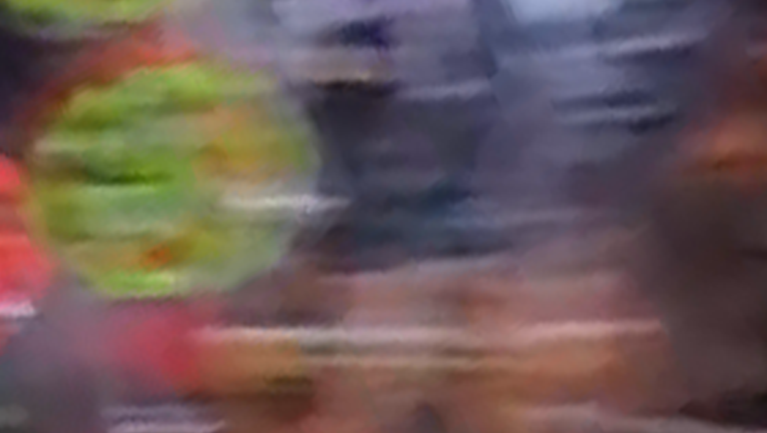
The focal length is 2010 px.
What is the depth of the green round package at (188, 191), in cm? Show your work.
Endpoints: (27, 176), (315, 176)
Actual span ≈ 5.1 cm
Span in pixels = 315 - 27 = 288 px
Depth = focal length × actual span / span in pixels = 2010 × 5.1 / 288 = 35.6 cm
